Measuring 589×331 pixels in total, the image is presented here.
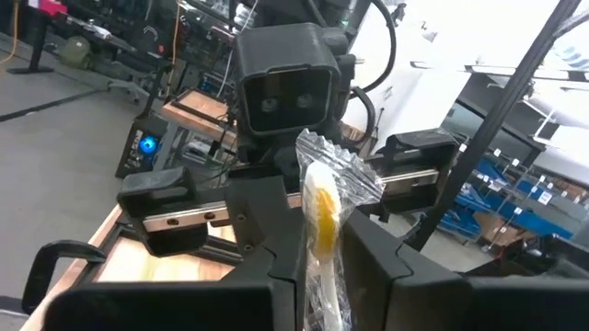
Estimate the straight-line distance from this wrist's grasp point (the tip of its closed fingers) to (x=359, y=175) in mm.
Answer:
23

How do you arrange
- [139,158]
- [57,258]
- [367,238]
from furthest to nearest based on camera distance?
1. [139,158]
2. [57,258]
3. [367,238]

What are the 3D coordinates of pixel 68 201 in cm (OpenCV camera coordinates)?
(-148.4, 21.8, 192.1)

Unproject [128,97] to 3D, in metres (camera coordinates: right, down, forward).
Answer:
(-2.512, -1.067, 4.424)

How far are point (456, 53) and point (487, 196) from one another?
8.979ft

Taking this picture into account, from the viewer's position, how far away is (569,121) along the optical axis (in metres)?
5.15

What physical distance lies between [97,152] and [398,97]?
14.466 feet

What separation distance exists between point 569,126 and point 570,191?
1154 millimetres

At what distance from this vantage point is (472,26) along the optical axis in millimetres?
3855

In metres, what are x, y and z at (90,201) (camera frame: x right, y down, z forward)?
(-1.404, 0.229, 2.015)

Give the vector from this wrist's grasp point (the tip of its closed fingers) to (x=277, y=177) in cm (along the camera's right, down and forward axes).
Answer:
(-2.0, -1.4, 3.9)

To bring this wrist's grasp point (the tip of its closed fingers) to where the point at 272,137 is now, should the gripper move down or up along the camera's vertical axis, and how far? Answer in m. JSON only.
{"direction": "up", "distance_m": 0.036}

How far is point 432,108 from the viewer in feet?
14.73

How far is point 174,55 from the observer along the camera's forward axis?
13.697 feet

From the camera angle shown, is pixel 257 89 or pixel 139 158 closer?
pixel 257 89

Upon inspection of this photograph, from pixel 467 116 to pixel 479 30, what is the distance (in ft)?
6.37

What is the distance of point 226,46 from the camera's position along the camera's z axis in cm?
433.5

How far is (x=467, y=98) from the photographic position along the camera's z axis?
5.46 m

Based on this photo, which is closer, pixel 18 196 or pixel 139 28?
pixel 18 196

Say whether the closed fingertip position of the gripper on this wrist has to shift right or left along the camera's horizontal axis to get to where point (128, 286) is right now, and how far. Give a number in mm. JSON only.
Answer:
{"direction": "left", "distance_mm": 30}

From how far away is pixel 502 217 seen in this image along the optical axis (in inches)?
211.15

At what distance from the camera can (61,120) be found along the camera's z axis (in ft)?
9.28

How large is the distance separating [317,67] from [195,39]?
4757 mm

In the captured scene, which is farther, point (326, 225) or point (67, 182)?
point (67, 182)

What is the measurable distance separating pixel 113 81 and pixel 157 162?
10.469 ft

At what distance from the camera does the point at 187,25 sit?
4.23 metres

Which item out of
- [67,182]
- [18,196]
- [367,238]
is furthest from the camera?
[67,182]
